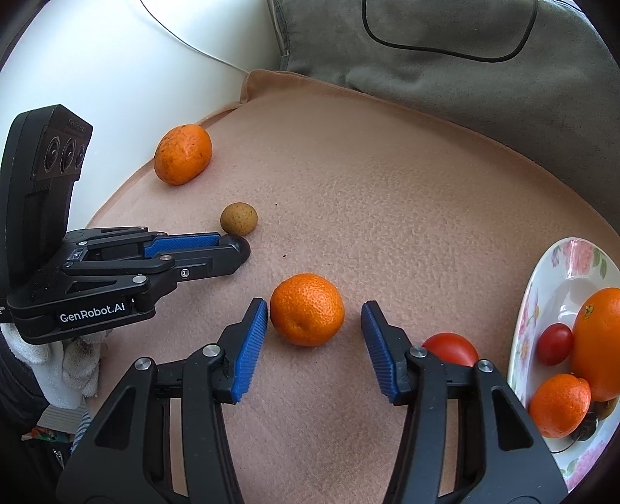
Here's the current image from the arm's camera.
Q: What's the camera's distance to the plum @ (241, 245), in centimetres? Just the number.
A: 15.2
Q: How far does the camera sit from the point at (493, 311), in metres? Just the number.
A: 0.108
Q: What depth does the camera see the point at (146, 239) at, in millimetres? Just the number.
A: 138
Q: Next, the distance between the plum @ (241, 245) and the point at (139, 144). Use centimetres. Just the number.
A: 25.8
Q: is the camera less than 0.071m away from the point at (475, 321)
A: No
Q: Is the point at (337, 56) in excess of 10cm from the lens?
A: Yes
